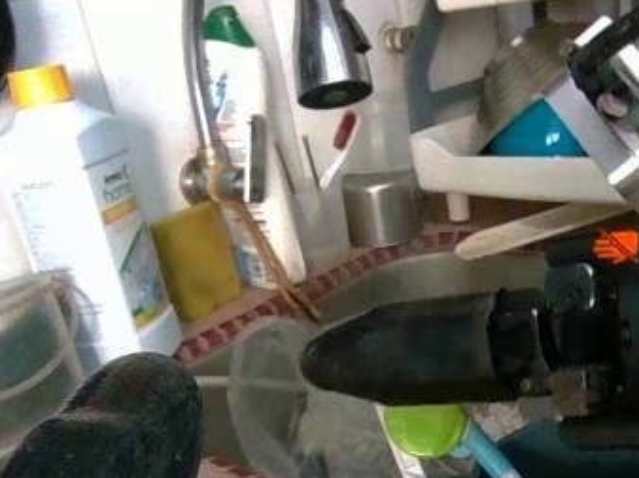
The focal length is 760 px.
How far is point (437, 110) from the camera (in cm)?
83.9
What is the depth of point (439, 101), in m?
0.84
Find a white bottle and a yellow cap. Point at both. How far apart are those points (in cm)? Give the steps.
White bottle: at (61, 157), depth ≈ 50.3 cm
Yellow cap: at (40, 85), depth ≈ 50.7 cm
Gap across the image ≈ 5.2 cm
Depth gap = 50.7 − 50.3 = 0.4 cm
Straight-line distance = √(gap across the image² + depth gap²) = √(5.2² + 0.4²) = 5.2 cm
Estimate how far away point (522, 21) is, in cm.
80.7
